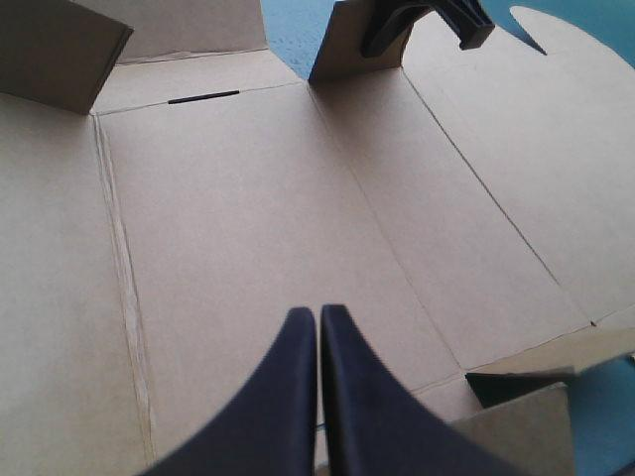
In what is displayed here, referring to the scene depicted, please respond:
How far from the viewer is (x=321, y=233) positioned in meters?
0.359

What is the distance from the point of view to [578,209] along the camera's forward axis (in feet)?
1.309

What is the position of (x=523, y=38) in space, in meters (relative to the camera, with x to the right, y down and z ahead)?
(0.250, -0.210, 0.593)

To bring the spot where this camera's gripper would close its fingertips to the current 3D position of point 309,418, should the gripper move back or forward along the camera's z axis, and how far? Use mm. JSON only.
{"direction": "back", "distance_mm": 45}

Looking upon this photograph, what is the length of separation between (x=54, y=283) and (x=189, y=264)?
8.2cm

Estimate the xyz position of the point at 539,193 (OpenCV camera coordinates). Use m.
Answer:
(0.186, -0.016, 0.408)

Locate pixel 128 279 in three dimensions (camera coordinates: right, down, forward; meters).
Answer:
(-0.120, 0.042, 0.319)

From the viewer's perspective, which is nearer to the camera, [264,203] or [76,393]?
[76,393]

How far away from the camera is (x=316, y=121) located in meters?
0.449

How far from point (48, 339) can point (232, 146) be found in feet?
0.662

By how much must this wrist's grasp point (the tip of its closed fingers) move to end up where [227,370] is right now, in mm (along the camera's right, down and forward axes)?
(-51, 59, 165)

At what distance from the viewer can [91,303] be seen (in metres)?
0.304

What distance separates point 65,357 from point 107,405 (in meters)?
0.040

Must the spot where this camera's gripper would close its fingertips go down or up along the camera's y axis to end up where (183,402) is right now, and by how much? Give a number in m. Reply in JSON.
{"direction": "down", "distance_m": 0.072}

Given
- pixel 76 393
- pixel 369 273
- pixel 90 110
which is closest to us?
pixel 76 393

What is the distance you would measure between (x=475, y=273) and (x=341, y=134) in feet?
0.562

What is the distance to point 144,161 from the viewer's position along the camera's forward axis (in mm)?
393

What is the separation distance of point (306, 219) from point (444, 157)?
0.145 meters

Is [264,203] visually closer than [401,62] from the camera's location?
Yes

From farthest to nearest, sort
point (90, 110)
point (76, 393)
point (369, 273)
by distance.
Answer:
point (90, 110)
point (369, 273)
point (76, 393)

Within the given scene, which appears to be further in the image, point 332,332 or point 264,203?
point 264,203

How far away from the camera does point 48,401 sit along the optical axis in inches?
10.40

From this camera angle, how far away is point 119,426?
0.259 meters

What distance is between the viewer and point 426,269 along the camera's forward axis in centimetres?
34.5

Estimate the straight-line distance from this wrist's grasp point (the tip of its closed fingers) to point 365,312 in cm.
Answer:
20.2

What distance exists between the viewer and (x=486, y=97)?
19.68 inches

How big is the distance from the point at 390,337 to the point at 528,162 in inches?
8.94
